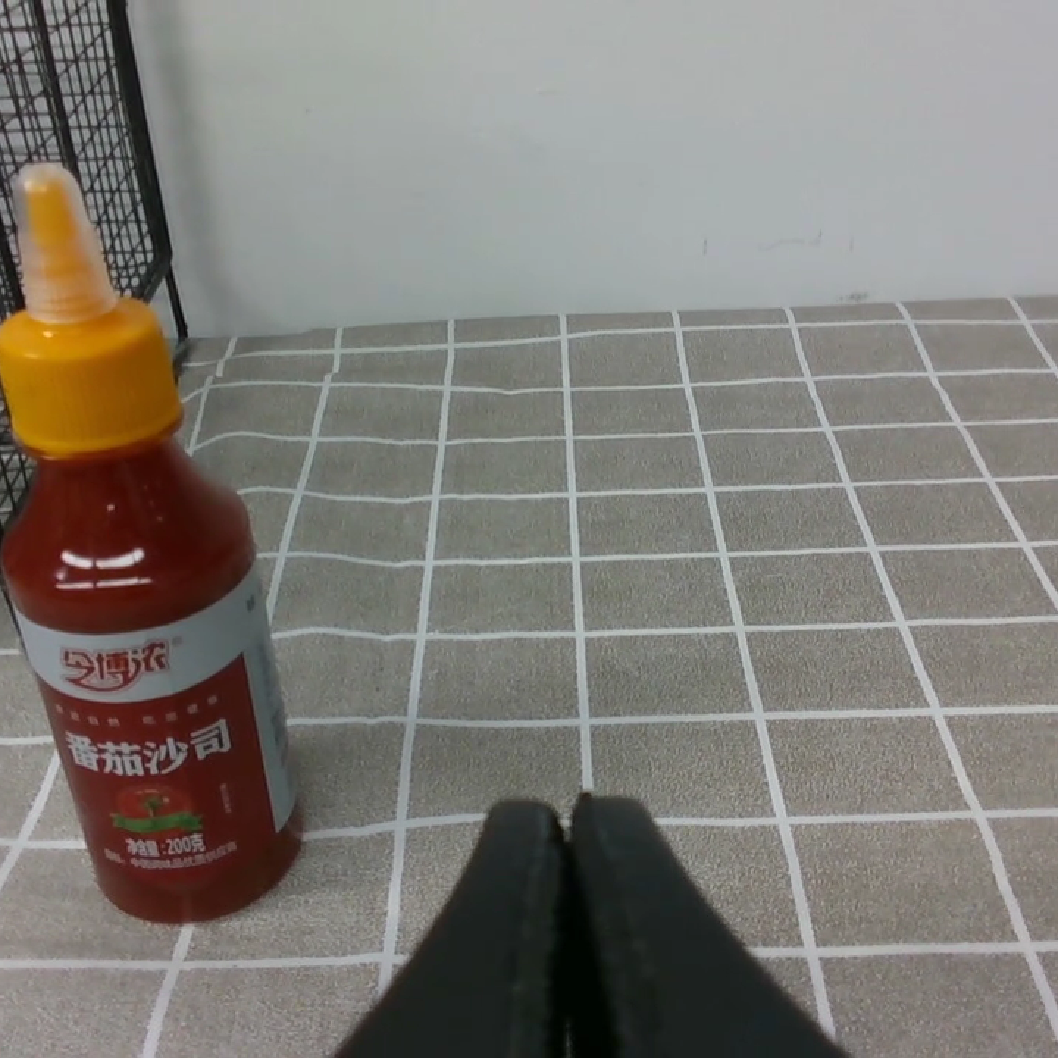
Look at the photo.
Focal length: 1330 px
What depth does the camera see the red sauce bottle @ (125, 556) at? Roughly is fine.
About 0.27 meters.
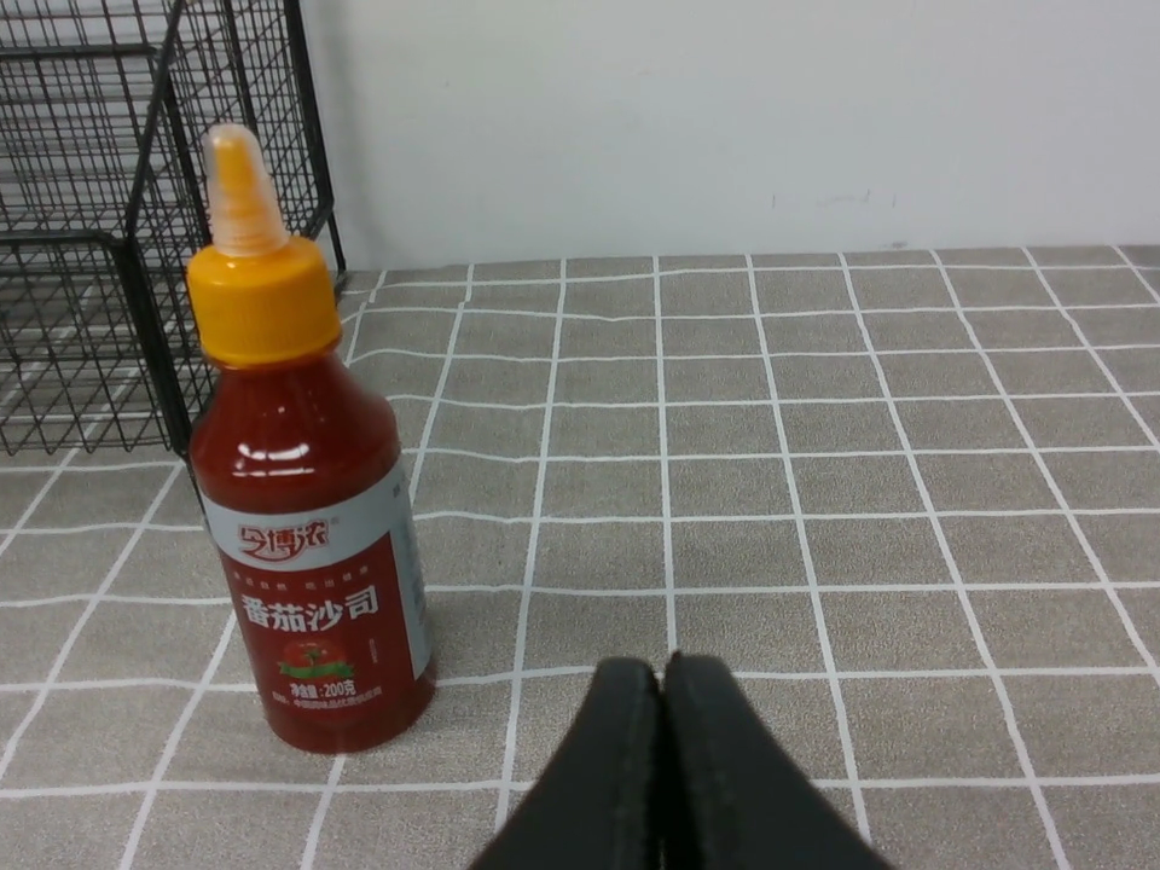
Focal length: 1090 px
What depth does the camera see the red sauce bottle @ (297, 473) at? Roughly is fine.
About 0.27 meters.
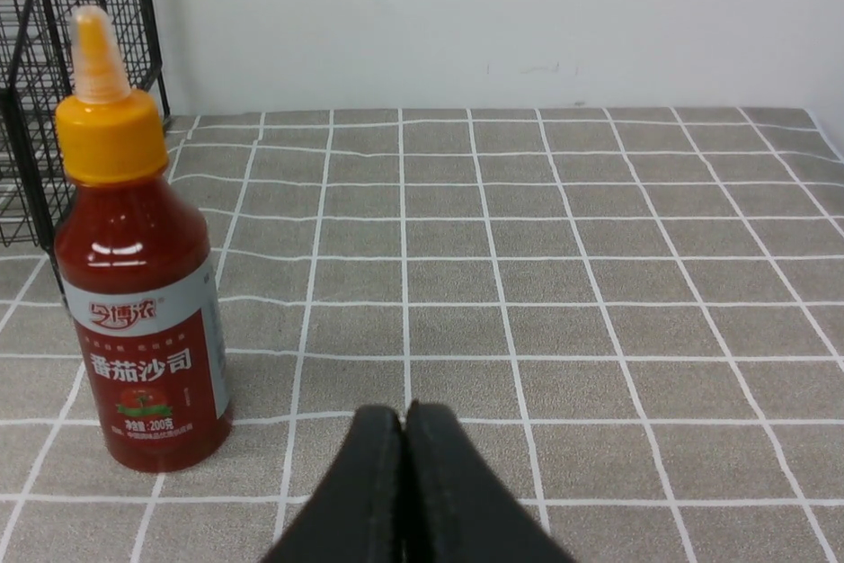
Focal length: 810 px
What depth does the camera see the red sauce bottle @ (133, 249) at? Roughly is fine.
About 0.27 meters.
